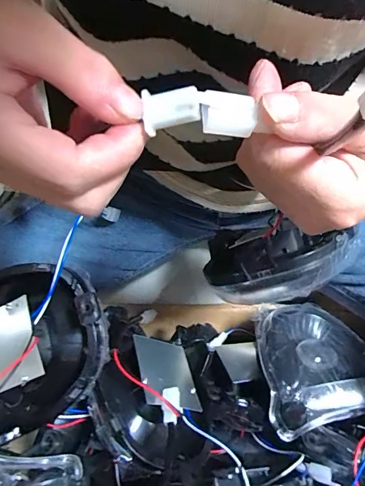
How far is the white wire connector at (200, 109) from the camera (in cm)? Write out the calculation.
Endpoints: (142, 111), (258, 112)
Real size ≈ 4.1 cm
Apparent size = √((258 - 142)² + (112 - 111)²) = 116 px
Focal length ≈ 390 px
Distance = focal length · real size / apparent size = 390 · 4.1 / 116 = 13.8 cm
